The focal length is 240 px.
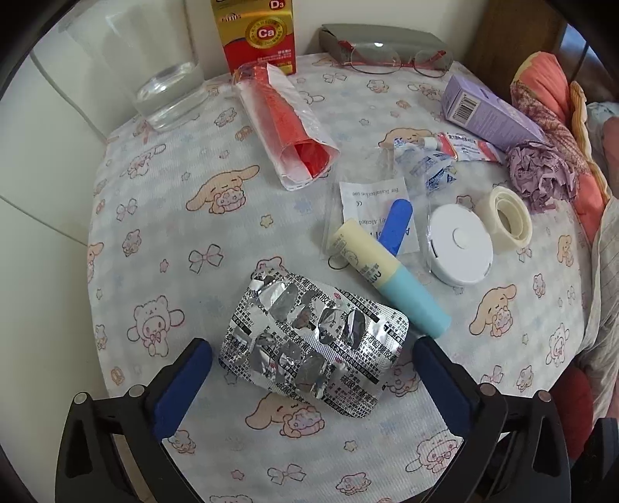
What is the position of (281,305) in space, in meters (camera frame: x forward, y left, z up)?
(0.111, 0.014, -0.018)

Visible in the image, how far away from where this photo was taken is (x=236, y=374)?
108 mm

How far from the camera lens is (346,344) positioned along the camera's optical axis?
4.05 inches

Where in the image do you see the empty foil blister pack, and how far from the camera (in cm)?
[313,341], 10.5 cm

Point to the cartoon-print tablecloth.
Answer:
(163, 217)

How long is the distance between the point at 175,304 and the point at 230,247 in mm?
45

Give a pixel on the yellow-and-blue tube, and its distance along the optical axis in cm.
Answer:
(387, 277), 10.4 cm

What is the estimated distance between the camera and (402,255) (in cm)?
12.3

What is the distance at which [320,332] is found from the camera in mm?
105

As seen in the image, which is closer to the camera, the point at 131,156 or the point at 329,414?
the point at 329,414

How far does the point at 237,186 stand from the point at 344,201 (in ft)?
0.21

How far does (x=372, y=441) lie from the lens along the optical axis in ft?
0.33

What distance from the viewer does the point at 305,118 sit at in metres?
0.12

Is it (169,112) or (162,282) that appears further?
(169,112)

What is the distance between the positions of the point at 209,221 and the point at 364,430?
0.469 feet

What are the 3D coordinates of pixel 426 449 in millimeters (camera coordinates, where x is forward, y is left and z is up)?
(96, -68, -106)

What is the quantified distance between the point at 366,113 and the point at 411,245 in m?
0.11

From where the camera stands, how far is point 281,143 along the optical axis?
4.11 inches

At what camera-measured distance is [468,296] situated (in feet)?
0.39
